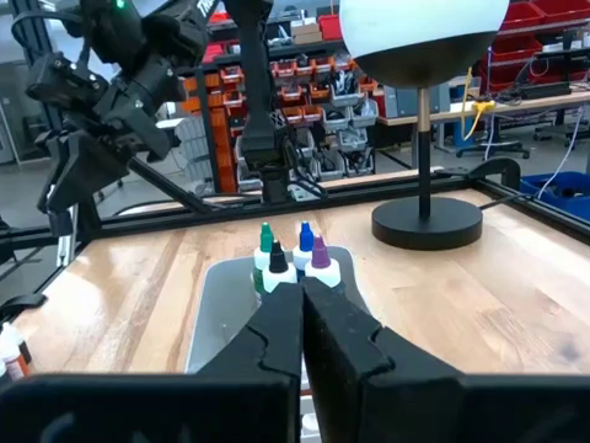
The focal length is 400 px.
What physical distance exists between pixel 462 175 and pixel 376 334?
0.771m

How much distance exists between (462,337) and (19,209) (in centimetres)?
377.5

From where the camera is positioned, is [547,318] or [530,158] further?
[530,158]

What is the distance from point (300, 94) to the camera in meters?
2.251

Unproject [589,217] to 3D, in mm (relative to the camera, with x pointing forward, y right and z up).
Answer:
(2402, 1663, 24)

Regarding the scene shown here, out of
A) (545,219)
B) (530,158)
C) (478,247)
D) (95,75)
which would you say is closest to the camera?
(95,75)

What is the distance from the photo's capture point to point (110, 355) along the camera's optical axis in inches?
15.46

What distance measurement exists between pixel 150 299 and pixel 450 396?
50.1 cm

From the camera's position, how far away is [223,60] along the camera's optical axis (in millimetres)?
2270

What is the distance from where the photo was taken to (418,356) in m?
0.066

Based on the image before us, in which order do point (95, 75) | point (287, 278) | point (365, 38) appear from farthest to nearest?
point (365, 38)
point (95, 75)
point (287, 278)

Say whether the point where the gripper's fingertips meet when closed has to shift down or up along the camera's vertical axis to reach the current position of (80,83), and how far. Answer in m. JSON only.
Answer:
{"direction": "up", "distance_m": 0.144}

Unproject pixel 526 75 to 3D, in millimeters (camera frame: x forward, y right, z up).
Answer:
(3785, 2083, 1316)

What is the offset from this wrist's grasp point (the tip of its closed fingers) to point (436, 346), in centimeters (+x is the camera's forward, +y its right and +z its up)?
(25.8, 12.5, -9.2)

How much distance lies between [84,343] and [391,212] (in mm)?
455

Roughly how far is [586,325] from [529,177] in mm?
2940

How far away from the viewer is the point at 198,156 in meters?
2.767

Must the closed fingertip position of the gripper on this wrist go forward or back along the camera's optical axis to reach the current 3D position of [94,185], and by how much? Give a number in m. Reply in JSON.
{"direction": "forward", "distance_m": 0.254}

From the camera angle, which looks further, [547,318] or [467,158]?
[467,158]

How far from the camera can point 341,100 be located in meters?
2.220

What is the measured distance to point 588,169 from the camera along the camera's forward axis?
2.882 m

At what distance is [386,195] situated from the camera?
2.489 feet

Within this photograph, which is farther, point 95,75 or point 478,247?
point 478,247

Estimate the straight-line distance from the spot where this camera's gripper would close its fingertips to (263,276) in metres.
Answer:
0.214

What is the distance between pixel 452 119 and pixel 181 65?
2.123 meters

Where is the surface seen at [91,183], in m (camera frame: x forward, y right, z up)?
(0.362, -0.192, 0.035)

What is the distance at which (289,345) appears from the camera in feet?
0.222
